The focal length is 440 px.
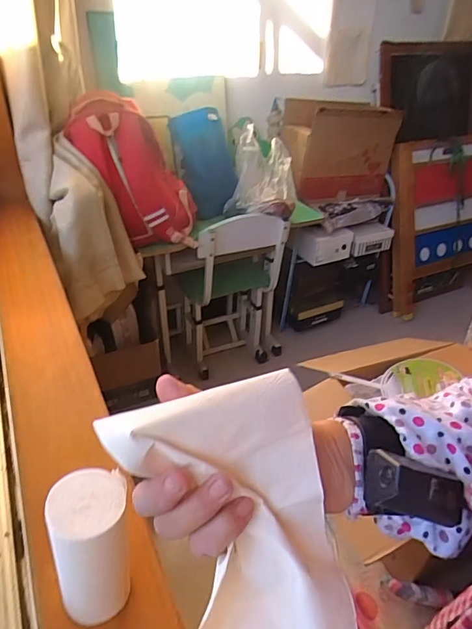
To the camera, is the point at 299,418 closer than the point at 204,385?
Yes

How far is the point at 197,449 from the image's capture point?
26.5 centimetres

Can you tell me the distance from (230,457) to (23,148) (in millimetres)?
1270

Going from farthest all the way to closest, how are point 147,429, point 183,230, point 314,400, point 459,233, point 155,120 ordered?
point 459,233, point 155,120, point 183,230, point 314,400, point 147,429

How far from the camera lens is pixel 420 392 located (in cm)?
101.6

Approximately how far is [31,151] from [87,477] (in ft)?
3.80

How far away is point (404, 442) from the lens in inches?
12.42

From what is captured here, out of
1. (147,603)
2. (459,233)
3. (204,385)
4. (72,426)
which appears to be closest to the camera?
(147,603)

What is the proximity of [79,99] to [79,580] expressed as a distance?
1.42m

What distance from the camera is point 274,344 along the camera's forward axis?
83.81 inches

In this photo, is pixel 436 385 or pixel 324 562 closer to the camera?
pixel 324 562

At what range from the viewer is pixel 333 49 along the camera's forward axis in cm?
155.9

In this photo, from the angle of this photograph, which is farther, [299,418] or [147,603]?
[147,603]

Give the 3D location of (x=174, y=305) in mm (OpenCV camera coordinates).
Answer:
(-272, -39, 1969)

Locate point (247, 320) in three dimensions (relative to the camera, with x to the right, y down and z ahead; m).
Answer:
(0.057, 0.028, 2.219)

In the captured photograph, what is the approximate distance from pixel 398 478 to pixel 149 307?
1.56m

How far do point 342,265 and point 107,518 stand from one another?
1937 millimetres

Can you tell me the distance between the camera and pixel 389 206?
84.68 inches

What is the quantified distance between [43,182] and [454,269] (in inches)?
90.29

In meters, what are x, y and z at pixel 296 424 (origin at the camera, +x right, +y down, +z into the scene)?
(0.038, 0.071, 0.284)

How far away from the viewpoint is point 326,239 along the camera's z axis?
201.0 centimetres

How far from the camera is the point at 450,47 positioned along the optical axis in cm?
195.5

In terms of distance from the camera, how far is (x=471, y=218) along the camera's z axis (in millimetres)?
2463
